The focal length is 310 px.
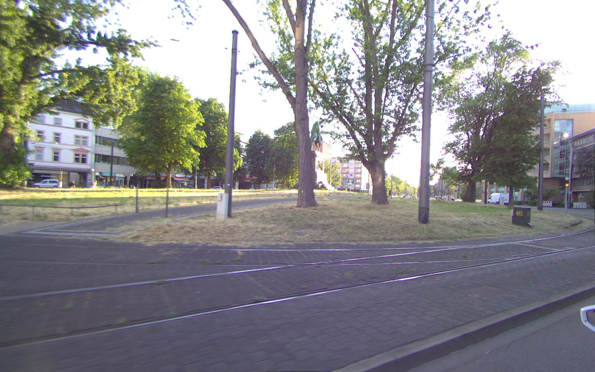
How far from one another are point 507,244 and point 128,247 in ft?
39.3

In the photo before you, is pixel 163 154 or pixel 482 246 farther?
pixel 163 154

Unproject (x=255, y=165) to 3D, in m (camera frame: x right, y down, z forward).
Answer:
(-10.45, -5.18, 72.74)

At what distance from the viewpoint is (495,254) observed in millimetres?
8670

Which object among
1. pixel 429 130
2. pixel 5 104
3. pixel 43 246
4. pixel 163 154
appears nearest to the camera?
pixel 43 246

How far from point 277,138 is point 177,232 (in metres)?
63.4

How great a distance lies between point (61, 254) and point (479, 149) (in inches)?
1496

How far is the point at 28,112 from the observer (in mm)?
23608

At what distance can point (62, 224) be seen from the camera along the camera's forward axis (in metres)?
9.87

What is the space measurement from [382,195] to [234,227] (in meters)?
11.3

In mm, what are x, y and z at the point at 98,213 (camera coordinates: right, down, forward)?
(-8222, 990, 12452)

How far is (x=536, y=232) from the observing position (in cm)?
1408

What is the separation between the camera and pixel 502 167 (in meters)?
32.5

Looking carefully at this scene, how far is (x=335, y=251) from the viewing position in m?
8.20

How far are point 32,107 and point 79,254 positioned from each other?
24862mm

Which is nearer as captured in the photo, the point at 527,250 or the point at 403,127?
the point at 527,250

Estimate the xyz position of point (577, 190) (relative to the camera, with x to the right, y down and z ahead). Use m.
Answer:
(64.49, 0.46, 70.80)

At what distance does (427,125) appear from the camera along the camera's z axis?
11.8 m

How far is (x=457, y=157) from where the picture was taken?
3971 centimetres

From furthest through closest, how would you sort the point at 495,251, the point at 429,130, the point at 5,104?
1. the point at 5,104
2. the point at 429,130
3. the point at 495,251

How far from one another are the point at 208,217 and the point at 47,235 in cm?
487

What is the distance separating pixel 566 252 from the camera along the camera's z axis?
977 cm

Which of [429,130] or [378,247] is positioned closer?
[378,247]
